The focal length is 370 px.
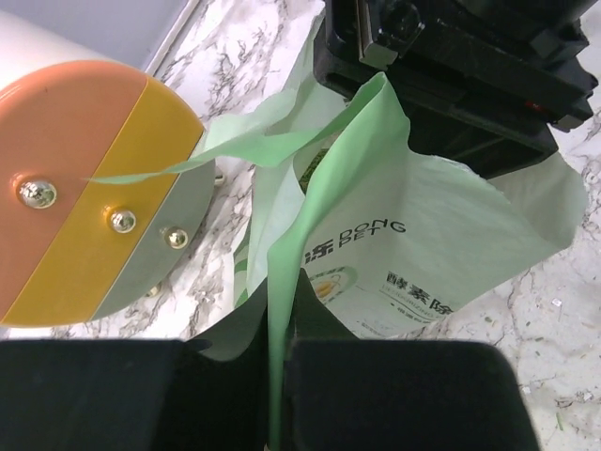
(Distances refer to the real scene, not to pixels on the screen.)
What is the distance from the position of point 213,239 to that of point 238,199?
0.182 feet

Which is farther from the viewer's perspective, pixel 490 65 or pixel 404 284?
pixel 404 284

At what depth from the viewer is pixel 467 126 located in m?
0.14

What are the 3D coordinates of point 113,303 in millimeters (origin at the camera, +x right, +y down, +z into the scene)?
(-188, 71, 361)

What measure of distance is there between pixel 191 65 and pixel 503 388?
1.809ft

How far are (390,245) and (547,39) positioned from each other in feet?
0.35

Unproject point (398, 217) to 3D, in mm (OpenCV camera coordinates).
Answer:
(46, -6, 178)

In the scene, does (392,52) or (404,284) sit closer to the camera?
(392,52)

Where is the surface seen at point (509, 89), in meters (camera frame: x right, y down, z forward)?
(0.065, -0.045, 0.116)

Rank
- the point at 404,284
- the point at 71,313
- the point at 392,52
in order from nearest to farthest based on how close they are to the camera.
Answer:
the point at 392,52
the point at 404,284
the point at 71,313

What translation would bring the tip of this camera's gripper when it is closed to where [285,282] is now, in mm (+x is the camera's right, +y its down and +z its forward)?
(2, -3, -41)

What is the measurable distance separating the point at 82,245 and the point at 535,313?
1.308 feet

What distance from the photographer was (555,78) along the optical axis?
11.1 cm

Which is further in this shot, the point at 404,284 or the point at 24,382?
the point at 404,284

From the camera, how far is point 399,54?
10.1 cm

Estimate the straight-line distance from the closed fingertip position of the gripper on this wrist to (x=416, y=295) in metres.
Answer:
0.10

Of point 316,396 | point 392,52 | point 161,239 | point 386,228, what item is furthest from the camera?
point 161,239

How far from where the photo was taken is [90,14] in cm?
43.4

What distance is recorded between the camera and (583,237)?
1.095 ft

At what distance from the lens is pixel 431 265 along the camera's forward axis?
7.63 inches

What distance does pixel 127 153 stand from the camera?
0.955 feet

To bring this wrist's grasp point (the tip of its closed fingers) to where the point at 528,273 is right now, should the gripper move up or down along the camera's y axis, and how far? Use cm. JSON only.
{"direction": "down", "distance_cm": 2.2}

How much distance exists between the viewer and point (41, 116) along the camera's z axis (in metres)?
0.23

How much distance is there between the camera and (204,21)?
19.97 inches

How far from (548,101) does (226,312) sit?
14.34 inches

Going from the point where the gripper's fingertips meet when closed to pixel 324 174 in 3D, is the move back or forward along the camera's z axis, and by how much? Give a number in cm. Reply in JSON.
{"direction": "back", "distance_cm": 3.6}

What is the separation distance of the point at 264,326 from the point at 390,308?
14.8cm
